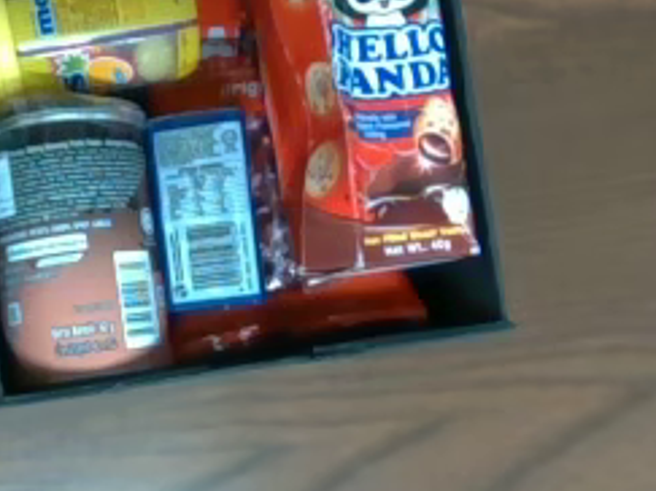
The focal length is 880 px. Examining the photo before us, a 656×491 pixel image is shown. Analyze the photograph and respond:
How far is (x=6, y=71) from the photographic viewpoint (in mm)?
324

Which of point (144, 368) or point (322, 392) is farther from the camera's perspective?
point (322, 392)

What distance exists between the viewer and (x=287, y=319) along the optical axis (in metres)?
0.369

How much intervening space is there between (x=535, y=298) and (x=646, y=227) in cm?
6.8

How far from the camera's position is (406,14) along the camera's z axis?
0.342 metres

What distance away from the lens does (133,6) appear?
0.333 m

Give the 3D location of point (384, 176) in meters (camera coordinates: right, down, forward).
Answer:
(0.019, -0.025, 0.334)

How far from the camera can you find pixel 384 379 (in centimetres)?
41.5

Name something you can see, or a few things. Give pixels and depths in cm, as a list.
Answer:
- red Hello Panda box (360, 82): 33.4 cm
- yellow packet (74, 12): 32.6 cm
- blue bar (203, 209): 33.9 cm
- brown cup (66, 230): 30.9 cm

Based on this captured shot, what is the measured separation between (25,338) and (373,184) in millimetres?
139

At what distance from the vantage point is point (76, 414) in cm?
37.0

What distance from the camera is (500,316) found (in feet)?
1.149

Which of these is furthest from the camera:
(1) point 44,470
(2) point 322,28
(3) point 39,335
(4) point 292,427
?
(4) point 292,427

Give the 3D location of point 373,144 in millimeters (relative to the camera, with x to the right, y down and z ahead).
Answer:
(15, -37, 334)

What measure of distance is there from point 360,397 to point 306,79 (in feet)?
0.503

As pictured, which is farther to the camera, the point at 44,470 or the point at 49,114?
the point at 44,470

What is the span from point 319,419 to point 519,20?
8.51 inches

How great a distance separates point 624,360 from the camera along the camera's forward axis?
45.4cm
